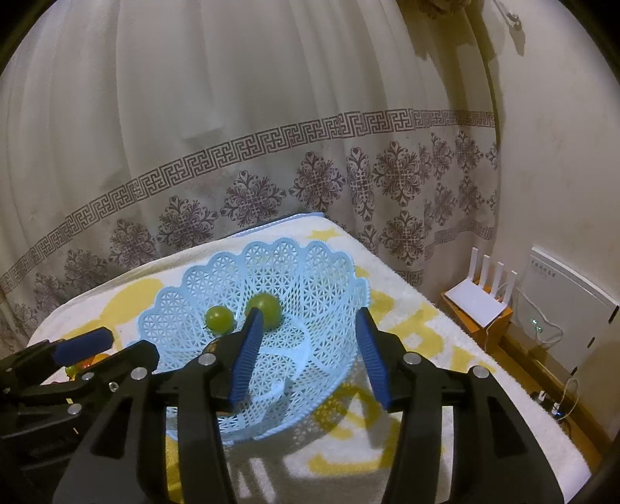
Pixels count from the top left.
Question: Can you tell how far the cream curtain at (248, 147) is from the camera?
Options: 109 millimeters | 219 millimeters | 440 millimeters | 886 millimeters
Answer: 440 millimeters

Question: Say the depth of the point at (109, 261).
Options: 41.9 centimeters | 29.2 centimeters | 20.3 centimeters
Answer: 41.9 centimeters

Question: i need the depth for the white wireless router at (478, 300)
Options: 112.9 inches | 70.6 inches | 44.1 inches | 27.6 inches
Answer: 27.6 inches

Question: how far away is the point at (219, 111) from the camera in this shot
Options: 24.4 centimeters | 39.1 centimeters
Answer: 39.1 centimeters

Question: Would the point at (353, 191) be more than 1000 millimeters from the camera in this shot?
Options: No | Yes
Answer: No

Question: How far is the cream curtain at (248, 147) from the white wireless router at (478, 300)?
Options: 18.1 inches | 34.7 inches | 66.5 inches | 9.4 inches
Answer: 34.7 inches

